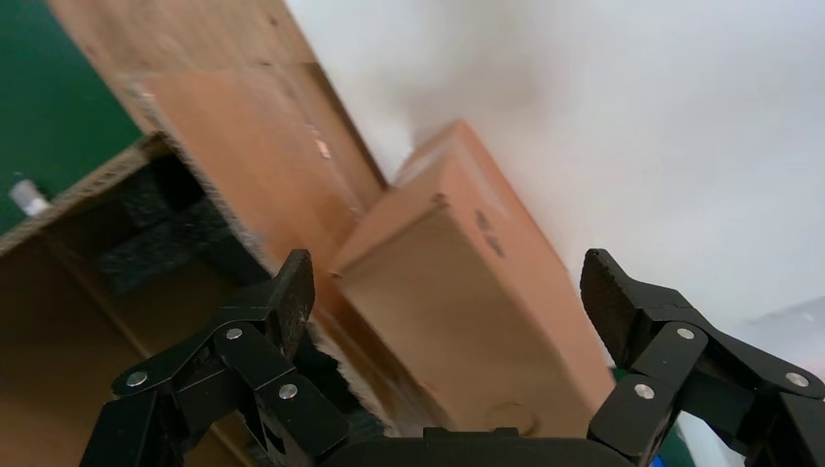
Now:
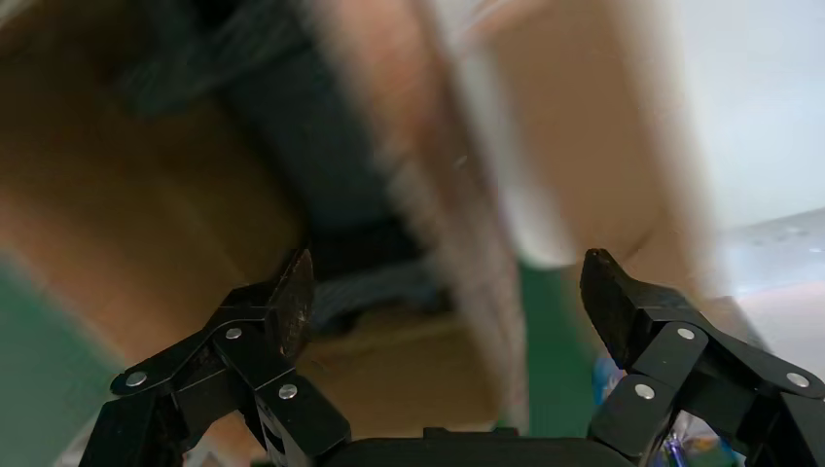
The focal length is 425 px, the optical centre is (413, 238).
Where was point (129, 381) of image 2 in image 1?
on the gripper
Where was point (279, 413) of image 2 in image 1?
on the gripper
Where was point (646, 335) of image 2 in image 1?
on the gripper
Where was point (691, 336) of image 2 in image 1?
on the gripper
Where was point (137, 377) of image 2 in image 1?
on the gripper
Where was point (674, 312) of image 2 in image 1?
on the gripper
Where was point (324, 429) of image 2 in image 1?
on the gripper
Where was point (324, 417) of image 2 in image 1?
on the gripper
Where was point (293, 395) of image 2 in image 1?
on the gripper
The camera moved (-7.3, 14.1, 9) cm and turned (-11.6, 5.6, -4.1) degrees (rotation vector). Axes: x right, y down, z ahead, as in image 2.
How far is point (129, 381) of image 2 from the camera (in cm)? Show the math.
In image 1: it moves with the camera, so can't triangulate
Depth ≈ 9.1 cm
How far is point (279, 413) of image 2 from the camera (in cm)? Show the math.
In image 1: it moves with the camera, so can't triangulate
Depth ≈ 8.2 cm
